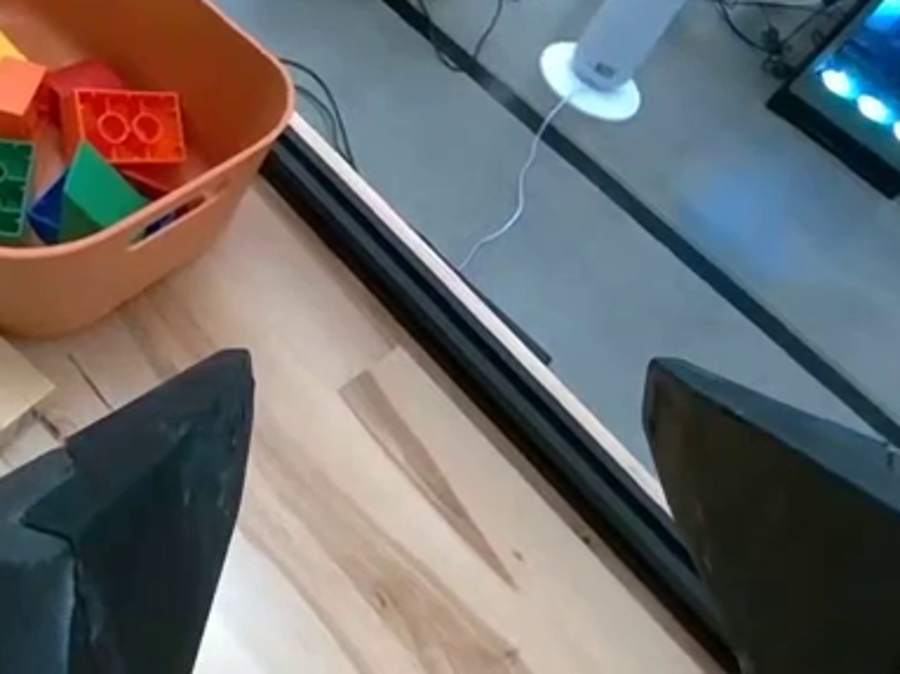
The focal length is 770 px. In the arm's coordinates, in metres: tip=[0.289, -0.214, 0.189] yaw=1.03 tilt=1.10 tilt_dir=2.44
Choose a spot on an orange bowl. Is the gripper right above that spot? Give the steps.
Orange bowl: at (222, 52)
Going straight down, the gripper lands: below the picture
Error right in the picture ~ -0.048 m
Error up in the picture ~ 0.218 m
Picture right, in the arm's axes = (cos(yaw), sin(yaw)) = (cos(1.03), sin(1.03)) = (0.515, 0.857)
Picture up, in the arm's axes = (-sin(yaw), cos(yaw)) = (-0.857, 0.515)
Move = error right * picture right + error up * picture up = -0.048 * (0.515, 0.857) + 0.218 * (-0.857, 0.515) = (-0.212, 0.071) m
Goal = tip + move = (0.289, -0.214) + (-0.212, 0.071) = (0.077, -0.143) m
Length of the move = sqrt((-0.212)**2 + 0.071**2) = 0.224 m
Lined up (within 0.02 m)? 0.224 >= 0.02, so no
